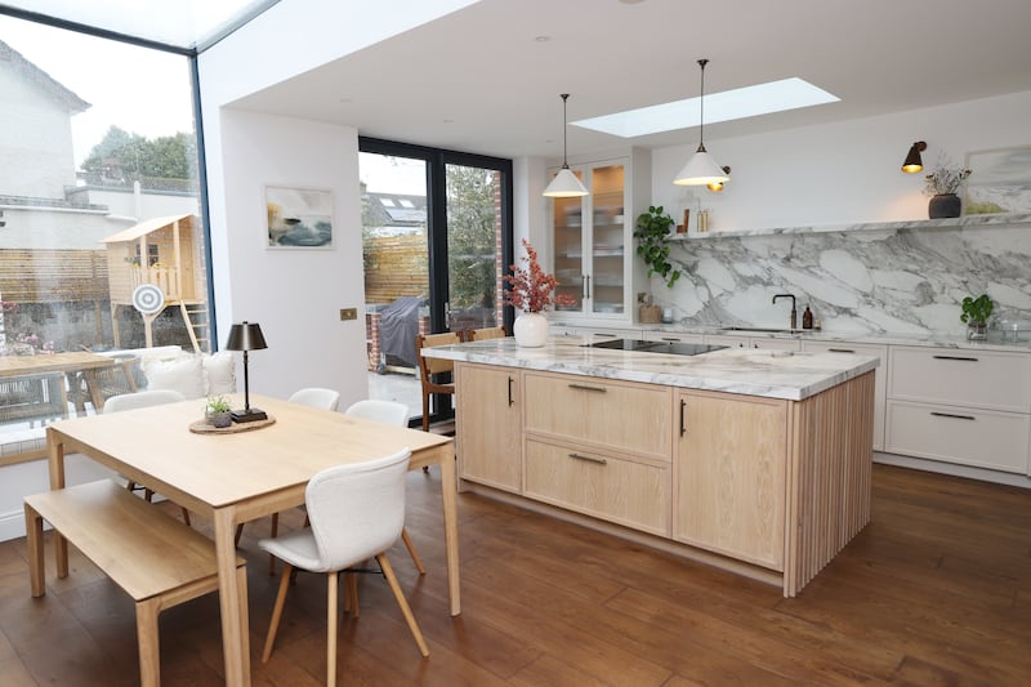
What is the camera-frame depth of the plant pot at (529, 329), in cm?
422.7
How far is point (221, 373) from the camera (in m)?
4.332
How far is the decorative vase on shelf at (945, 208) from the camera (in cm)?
470.3
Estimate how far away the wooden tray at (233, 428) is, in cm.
296.7
